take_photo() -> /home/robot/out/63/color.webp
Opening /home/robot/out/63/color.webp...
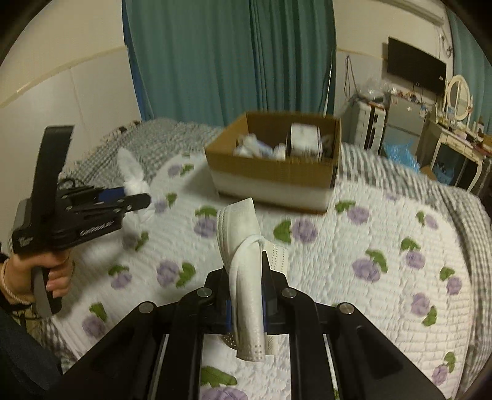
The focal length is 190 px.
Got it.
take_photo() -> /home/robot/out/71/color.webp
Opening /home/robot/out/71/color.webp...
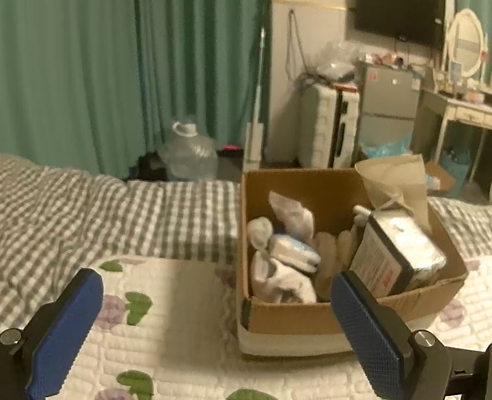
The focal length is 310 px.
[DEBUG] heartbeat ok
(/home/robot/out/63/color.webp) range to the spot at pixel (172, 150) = 54.8 cm
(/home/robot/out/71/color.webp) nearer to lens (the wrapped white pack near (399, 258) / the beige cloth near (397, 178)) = the wrapped white pack
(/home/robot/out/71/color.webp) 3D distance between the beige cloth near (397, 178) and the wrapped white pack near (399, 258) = 9.5 cm
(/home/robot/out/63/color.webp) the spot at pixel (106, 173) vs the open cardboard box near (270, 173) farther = the spot at pixel (106, 173)
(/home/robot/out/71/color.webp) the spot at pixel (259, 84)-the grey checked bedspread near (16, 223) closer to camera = the grey checked bedspread near (16, 223)
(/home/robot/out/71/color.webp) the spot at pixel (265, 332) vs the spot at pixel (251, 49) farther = the spot at pixel (251, 49)
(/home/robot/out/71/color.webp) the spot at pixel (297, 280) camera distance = 28.1 cm
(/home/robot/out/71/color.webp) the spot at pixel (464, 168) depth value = 179.5 cm
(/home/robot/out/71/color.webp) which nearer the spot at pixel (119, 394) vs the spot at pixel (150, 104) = the spot at pixel (119, 394)
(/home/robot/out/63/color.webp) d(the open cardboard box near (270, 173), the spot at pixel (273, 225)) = 8.8 cm
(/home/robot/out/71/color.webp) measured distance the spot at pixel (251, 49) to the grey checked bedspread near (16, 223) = 194.9 cm
